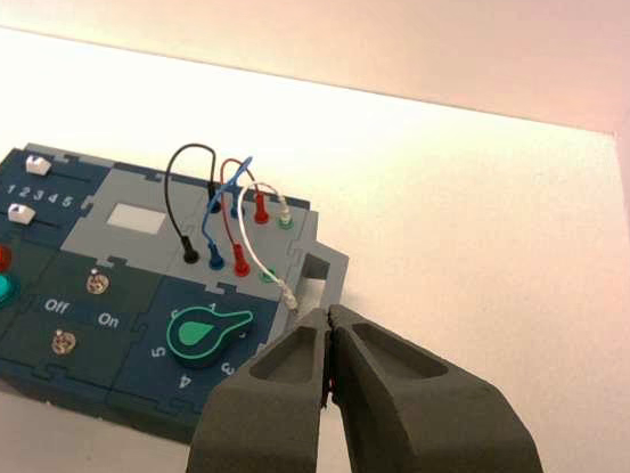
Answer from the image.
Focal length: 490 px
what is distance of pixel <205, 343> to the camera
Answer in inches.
13.8 inches
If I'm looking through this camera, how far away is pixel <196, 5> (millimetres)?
637 millimetres
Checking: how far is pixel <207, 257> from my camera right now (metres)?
0.410 metres
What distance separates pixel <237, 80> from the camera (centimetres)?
68.2 centimetres
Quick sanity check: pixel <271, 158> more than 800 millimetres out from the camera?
no
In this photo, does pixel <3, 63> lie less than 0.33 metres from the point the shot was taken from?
no
